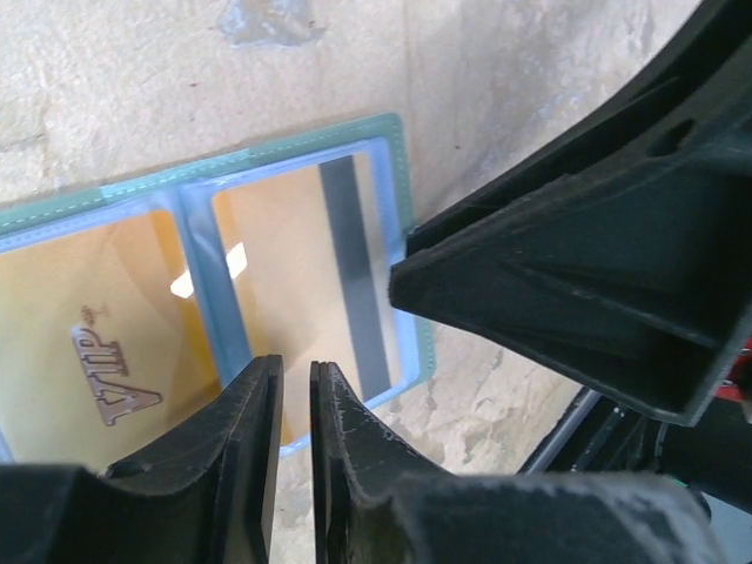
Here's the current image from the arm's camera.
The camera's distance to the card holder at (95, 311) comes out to 14 cm.
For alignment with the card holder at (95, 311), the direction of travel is left.
